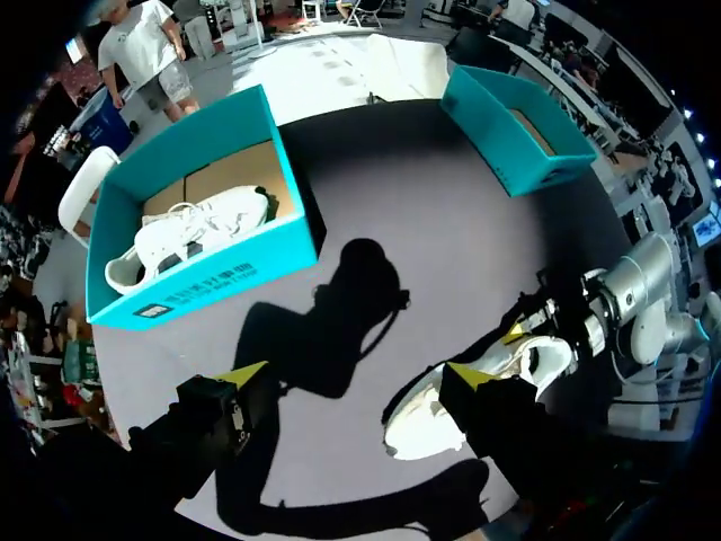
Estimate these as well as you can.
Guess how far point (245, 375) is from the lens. 85 millimetres, roughly.
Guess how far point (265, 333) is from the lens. 320 millimetres, roughly.
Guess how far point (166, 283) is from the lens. 202 millimetres, roughly.
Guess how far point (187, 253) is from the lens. 264 millimetres, roughly.
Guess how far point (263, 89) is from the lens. 271 millimetres, roughly.
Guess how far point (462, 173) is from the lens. 415 millimetres, roughly.
